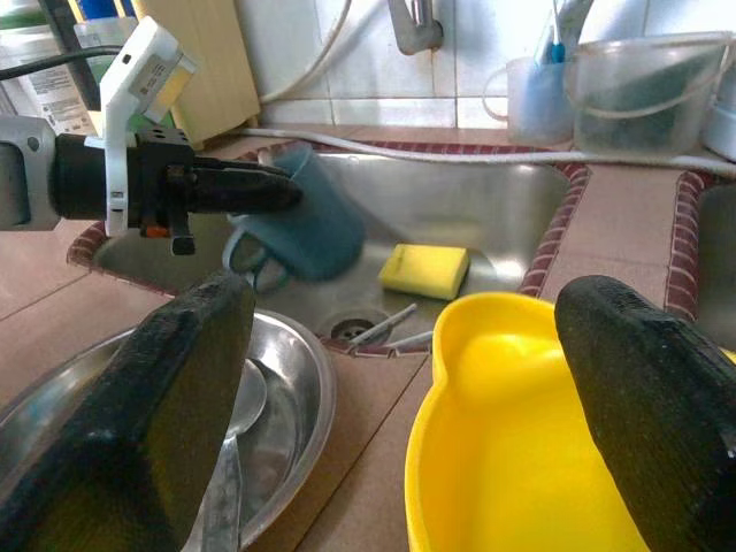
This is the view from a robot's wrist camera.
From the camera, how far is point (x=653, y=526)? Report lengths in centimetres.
About 6.9 cm from the camera.

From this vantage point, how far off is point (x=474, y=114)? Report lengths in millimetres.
About 568 mm.

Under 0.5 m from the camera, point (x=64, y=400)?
yes

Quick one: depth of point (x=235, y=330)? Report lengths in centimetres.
Estimated at 8.8 cm.

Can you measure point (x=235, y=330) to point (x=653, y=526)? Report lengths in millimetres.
~76 mm

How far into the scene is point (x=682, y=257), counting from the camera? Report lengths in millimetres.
281 mm from the camera.

